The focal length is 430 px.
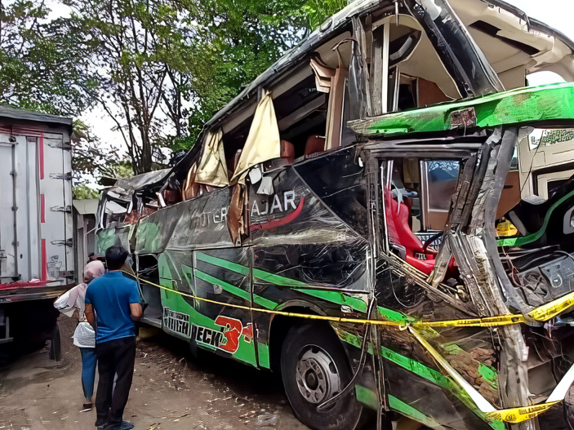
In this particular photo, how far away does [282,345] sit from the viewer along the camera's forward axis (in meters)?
4.27

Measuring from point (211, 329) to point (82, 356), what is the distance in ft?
4.76

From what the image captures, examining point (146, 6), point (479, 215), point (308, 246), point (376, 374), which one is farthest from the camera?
point (146, 6)

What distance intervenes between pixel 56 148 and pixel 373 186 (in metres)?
5.01

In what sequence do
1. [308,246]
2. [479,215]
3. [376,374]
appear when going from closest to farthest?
[479,215], [376,374], [308,246]

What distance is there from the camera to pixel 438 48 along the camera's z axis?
3.19 meters

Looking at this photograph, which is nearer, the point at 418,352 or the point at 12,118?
the point at 418,352

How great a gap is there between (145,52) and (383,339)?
13210mm

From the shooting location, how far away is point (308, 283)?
376 cm

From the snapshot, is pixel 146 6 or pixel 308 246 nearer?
pixel 308 246

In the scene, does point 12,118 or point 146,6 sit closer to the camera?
point 12,118

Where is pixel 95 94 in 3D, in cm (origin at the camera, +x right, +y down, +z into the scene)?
(-664, -419, 1491)

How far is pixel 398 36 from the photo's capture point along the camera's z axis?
394 centimetres

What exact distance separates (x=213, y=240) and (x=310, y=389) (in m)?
2.26

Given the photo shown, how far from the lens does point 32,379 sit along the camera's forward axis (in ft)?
18.8

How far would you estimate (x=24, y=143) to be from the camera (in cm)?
595

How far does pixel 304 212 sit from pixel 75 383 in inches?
157

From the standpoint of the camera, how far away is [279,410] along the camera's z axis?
4513 mm

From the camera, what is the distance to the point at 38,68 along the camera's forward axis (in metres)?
13.1

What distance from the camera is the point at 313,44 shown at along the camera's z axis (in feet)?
12.6

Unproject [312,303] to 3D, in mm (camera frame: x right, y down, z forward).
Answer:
(215, 756, 3711)

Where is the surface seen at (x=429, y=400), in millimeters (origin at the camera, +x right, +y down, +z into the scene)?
(939, 1221, 2868)

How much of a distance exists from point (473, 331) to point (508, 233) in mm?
3279
